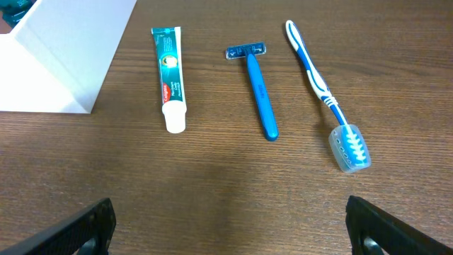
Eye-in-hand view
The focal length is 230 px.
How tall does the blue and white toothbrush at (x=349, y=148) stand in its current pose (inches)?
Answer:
about 1.0 inches
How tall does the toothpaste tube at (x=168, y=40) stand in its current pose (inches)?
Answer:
about 0.9 inches
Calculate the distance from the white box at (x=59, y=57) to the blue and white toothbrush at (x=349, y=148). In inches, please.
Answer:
about 9.4 inches
